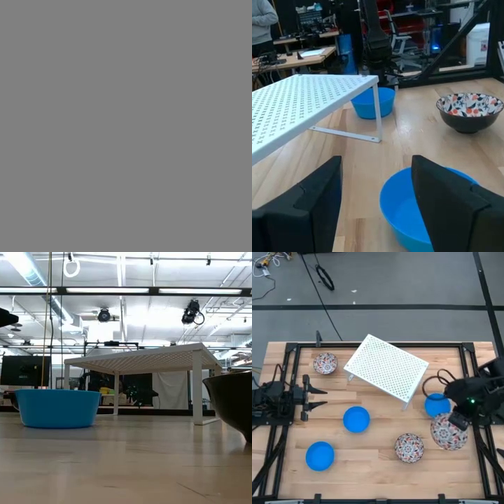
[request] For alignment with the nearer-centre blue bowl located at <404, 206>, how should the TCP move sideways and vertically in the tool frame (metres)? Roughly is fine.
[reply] 0.05 to the right; 0.15 down
